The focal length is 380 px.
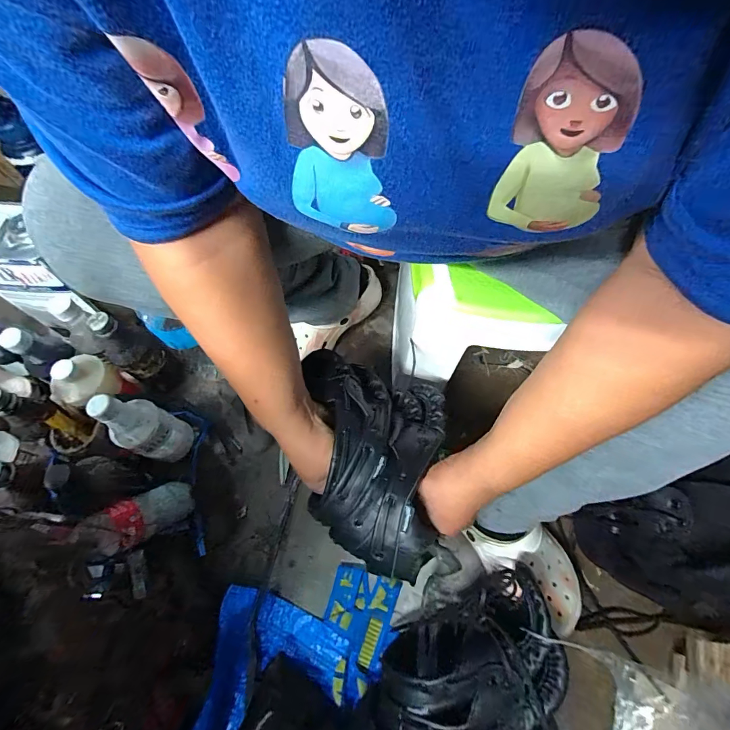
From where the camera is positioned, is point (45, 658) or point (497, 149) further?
point (45, 658)

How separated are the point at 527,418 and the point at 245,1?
279mm

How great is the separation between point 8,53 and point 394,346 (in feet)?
1.860

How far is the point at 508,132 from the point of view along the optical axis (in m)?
0.159

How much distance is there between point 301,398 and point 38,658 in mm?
386

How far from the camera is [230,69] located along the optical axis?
0.141m

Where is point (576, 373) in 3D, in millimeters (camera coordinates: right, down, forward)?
(141, 6, 257)

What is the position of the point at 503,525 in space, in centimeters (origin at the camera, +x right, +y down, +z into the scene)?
(15.9, 18.4, 44.0)

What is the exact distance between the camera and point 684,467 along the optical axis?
0.332 metres

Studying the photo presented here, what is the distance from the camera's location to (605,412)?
9.98 inches

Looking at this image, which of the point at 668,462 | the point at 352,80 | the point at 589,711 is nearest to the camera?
the point at 352,80

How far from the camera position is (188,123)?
17.5 cm

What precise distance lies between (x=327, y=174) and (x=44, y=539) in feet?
1.626

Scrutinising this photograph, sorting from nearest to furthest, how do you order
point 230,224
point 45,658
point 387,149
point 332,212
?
1. point 387,149
2. point 332,212
3. point 230,224
4. point 45,658

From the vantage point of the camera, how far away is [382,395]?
18.08 inches

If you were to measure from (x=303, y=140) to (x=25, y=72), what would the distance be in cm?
11.0

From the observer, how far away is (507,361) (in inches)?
26.52

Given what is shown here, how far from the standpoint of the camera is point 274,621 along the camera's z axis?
0.511 m

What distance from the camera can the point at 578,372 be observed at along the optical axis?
25.5cm

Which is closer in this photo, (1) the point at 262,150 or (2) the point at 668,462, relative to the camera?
(1) the point at 262,150

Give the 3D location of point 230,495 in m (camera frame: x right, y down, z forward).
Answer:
(-0.208, 0.202, 0.596)

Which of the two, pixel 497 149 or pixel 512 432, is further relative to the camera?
pixel 512 432

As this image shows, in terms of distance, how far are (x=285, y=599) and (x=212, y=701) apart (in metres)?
0.126
